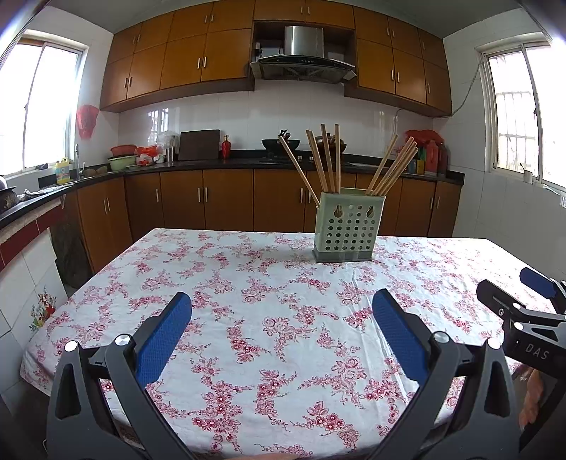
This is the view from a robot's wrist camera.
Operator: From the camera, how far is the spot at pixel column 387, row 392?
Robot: 157mm
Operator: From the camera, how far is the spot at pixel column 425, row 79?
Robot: 1364mm
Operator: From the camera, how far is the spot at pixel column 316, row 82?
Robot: 1739mm
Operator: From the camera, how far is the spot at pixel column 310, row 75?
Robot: 1582mm
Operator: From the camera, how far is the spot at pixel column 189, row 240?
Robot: 499mm
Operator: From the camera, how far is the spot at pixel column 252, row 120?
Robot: 1859mm
